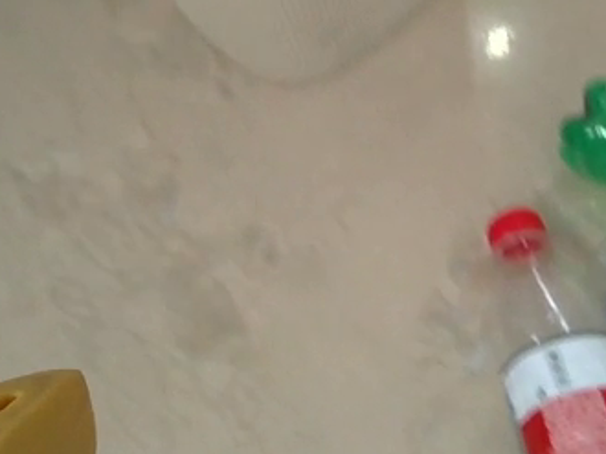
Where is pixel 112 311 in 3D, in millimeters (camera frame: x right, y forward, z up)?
(-118, 470, -52)

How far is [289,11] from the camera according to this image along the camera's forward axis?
44.3 cm

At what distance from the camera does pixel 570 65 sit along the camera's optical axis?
464 mm

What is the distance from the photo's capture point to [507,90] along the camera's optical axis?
0.468 metres

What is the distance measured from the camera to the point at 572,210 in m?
0.420

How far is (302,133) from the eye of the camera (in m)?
0.494

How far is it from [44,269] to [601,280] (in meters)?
0.351

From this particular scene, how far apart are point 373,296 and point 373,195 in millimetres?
67

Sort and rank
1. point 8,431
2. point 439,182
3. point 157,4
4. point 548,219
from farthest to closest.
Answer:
point 157,4, point 439,182, point 548,219, point 8,431

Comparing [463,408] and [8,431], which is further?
[463,408]

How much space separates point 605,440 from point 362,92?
27.9cm

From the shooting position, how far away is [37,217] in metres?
0.518

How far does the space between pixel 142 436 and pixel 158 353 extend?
47mm

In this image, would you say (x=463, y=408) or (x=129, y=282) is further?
(x=129, y=282)

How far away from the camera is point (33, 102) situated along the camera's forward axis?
0.571m

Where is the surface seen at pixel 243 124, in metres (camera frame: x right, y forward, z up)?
(-0.042, 0.509, 0.073)

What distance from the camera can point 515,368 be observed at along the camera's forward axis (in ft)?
1.111
